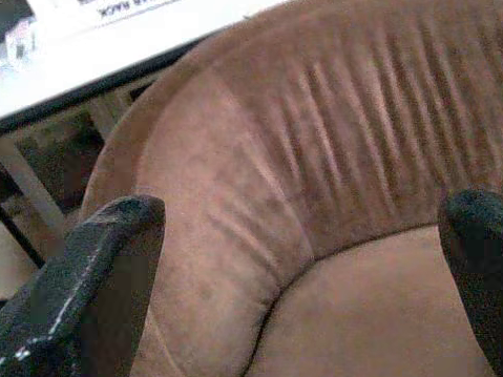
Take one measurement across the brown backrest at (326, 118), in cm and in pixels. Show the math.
True span ≈ 39.8 cm
Edges: (261, 15), (397, 231)
Span in the image = √((397 - 261)² + (231 - 15)²) = 255 px
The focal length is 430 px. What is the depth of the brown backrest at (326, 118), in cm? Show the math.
Distance = focal length × true span / span in the image = 430 × 39.8 / 255 = 67.1 cm
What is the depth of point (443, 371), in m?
0.477
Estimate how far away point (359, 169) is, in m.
0.640
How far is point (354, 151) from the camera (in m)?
0.634
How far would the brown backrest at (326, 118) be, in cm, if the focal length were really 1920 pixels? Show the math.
Distance = focal length × true span / span in the image = 1920 × 39.8 / 255 = 299.7 cm
